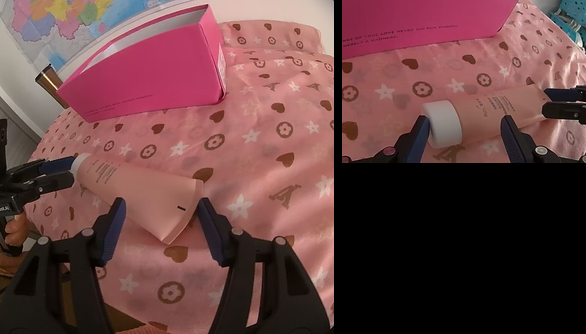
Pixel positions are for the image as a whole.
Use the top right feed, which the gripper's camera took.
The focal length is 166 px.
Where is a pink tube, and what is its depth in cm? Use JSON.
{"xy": [493, 110], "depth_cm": 14.7}
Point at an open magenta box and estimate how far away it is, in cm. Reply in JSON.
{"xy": [400, 13], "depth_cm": 15.7}
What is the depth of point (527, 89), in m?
0.189
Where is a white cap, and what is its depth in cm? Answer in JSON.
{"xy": [444, 126], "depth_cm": 11.9}
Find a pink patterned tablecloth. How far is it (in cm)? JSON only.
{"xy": [357, 91], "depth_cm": 14.2}
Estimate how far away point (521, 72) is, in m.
0.242
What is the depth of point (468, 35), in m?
0.244
